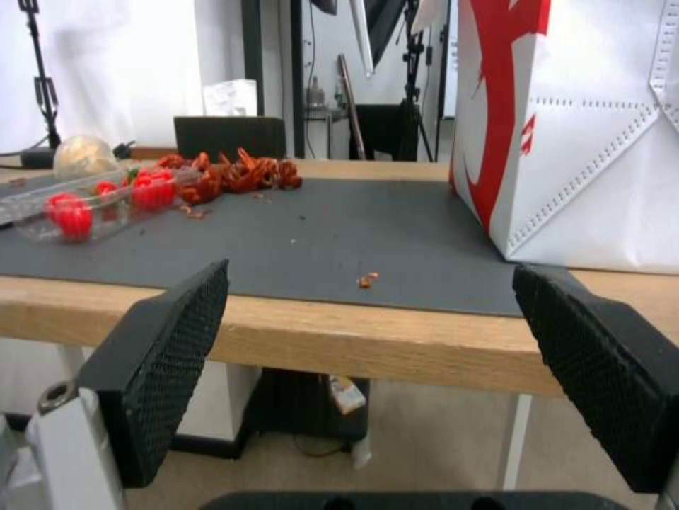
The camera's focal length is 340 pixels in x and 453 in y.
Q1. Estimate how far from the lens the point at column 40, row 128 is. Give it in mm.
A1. 936 mm

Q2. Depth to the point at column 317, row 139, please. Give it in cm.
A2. 187.7 cm

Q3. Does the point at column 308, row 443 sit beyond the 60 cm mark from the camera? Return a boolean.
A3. true

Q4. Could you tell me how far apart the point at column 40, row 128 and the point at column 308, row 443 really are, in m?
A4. 1.074 m

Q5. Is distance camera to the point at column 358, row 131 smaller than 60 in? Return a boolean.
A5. false

